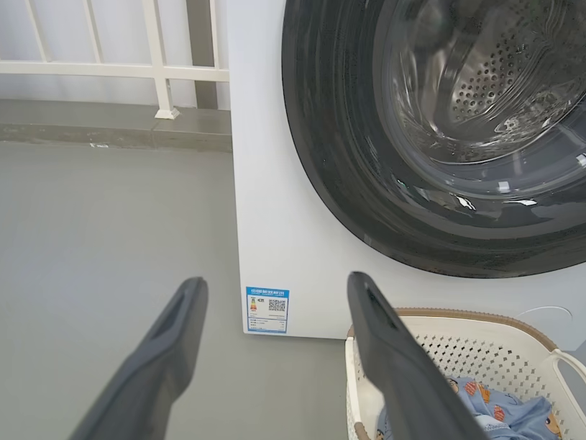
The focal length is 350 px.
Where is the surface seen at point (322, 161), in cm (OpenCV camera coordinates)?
(3.0, -5.9, 36.5)

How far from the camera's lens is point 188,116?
109.9 centimetres

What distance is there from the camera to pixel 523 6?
33.9 centimetres

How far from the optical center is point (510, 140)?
0.416 m

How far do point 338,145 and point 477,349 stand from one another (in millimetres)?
375

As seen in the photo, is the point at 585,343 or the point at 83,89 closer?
the point at 585,343

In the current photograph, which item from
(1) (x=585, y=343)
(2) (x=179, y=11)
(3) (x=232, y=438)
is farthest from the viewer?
(2) (x=179, y=11)

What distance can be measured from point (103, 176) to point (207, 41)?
46.5 centimetres

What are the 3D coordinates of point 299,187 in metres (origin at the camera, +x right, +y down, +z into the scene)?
(0.007, -0.036, 0.404)

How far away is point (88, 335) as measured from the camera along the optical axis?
561mm

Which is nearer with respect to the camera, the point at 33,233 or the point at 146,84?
the point at 33,233

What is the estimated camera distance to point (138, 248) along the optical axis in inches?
28.56

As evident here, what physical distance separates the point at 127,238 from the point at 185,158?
0.364 metres

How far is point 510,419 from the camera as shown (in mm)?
418

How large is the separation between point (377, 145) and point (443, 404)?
0.334 metres

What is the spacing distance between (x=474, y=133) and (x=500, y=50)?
91mm

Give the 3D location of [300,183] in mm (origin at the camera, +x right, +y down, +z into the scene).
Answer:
(8, -40, 401)

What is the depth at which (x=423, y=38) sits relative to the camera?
358 millimetres

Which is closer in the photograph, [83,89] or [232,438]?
[232,438]

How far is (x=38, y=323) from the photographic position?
569 mm

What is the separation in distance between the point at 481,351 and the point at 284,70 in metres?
0.468

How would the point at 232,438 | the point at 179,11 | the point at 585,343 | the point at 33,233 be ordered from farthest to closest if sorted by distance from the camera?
the point at 179,11 > the point at 33,233 > the point at 585,343 > the point at 232,438

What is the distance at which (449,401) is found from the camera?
64 mm
